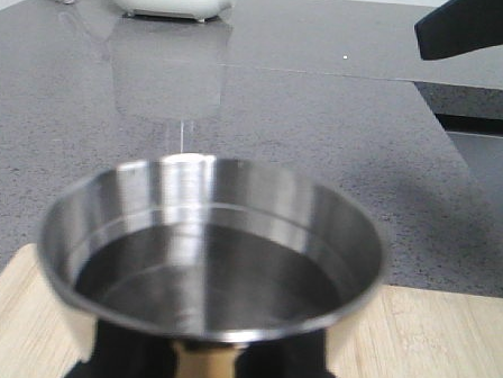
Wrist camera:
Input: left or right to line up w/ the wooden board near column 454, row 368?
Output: right
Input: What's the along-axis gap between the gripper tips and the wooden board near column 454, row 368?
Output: roughly 11 centimetres
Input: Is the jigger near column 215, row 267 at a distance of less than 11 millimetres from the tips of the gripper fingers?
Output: nope
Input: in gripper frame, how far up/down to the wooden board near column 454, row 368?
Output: down: 8 centimetres
